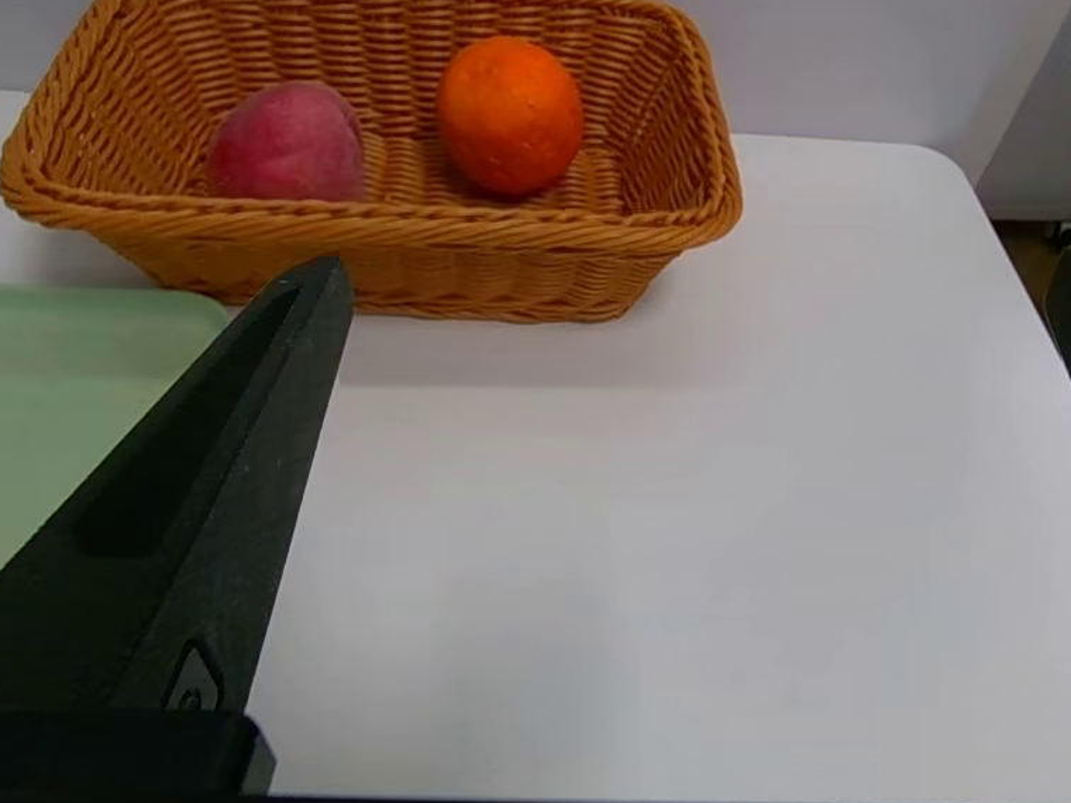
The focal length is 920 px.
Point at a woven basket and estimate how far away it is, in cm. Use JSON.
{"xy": [199, 33], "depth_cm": 47.2}
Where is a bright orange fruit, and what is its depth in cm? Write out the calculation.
Location: (506, 99)
Edge pixels: (437, 116), (582, 116)
Apparent size = 582 - 437 = 145 px
Actual size ≈ 7.0 cm
Depth = focal length × actual size / apparent size = 920 × 7.0 / 145 = 44.4 cm
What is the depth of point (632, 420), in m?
0.411
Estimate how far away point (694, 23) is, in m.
0.519
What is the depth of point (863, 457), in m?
0.413
